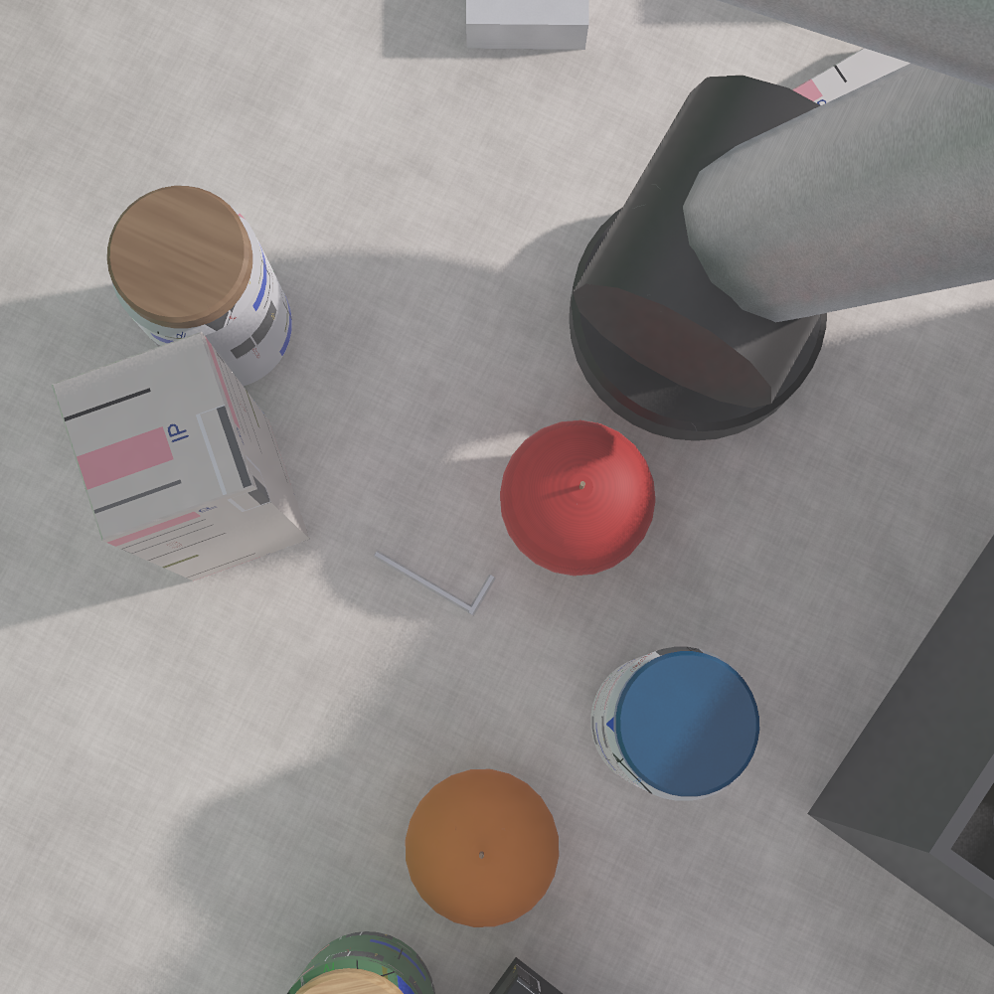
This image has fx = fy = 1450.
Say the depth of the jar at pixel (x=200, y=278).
approx. 68.3 cm
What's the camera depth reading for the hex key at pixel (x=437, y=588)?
approx. 79.3 cm
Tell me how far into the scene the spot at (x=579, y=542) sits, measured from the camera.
approx. 73.3 cm
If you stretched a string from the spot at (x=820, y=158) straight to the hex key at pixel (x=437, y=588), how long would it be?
approx. 35.2 cm
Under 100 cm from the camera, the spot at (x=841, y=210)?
yes
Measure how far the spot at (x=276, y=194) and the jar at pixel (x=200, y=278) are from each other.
approx. 16.4 cm
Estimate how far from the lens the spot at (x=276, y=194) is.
approx. 83.0 cm
